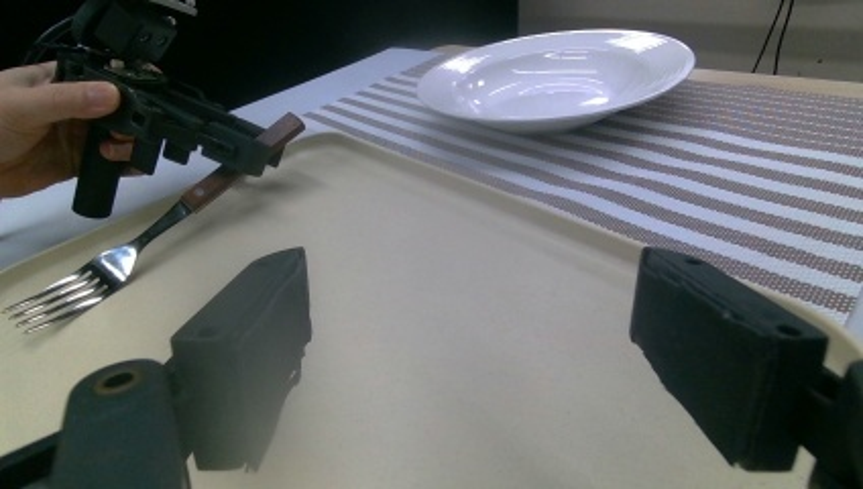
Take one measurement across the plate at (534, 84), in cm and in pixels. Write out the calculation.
True size ≈ 19.4 cm
Edge pixels: (423, 100), (693, 62)
Size in pixels = √((693 − 423)² + (100 − 62)²) = 273 px
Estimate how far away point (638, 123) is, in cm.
32.5
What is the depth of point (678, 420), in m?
0.14
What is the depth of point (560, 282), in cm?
20.5
